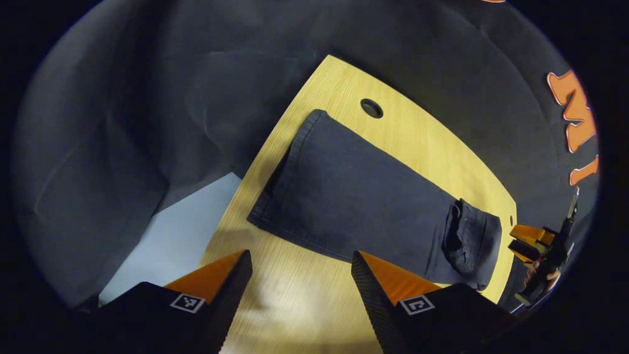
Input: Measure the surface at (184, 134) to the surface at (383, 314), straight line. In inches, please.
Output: My estimate is 25.2 inches.
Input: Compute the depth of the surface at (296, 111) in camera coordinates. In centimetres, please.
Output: That's 26.0 centimetres.
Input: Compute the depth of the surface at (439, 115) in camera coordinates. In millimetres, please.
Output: 421 millimetres from the camera.
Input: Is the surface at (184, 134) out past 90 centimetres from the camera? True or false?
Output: false
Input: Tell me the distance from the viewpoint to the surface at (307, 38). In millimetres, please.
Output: 352 millimetres, roughly.
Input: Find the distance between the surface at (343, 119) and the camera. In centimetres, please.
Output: Maybe 29.1 centimetres.
